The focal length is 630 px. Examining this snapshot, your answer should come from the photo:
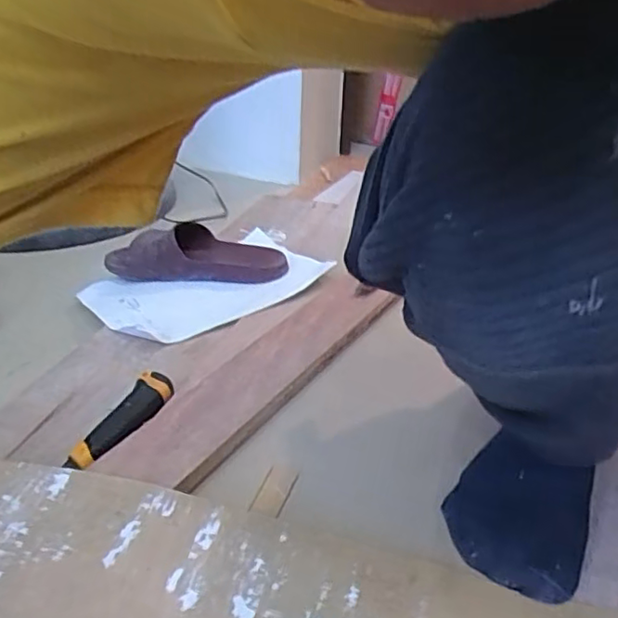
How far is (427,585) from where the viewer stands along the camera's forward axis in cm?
42.3

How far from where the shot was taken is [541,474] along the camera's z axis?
47.1cm

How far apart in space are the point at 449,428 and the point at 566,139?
418 mm

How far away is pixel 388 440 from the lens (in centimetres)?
54.7

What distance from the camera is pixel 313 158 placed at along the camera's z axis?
1303 millimetres

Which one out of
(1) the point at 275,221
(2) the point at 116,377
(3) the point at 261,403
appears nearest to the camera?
(3) the point at 261,403

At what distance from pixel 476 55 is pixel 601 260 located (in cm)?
7.7

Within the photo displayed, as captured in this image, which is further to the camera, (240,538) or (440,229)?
(240,538)

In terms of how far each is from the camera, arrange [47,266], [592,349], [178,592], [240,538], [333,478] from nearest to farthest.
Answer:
[592,349] < [178,592] < [240,538] < [333,478] < [47,266]

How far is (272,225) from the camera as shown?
1.015 metres

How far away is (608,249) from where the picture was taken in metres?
0.189

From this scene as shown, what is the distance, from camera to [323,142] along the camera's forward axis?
53.07 inches

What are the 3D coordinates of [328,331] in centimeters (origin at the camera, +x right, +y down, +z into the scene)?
(2.0, 2.4, 66.8)

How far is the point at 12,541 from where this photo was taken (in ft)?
1.394

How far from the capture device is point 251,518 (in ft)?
1.506

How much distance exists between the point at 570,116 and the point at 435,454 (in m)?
0.396

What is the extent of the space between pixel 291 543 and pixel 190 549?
2.73 inches

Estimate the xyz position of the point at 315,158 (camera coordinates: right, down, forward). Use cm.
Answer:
(1.5, -31.6, 131.7)

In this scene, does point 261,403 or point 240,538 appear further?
point 261,403

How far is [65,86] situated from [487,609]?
0.393 meters

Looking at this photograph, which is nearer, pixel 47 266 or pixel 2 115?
pixel 2 115

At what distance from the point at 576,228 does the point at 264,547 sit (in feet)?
1.080

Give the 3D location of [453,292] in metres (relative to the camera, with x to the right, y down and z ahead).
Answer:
(0.052, -0.006, 0.226)
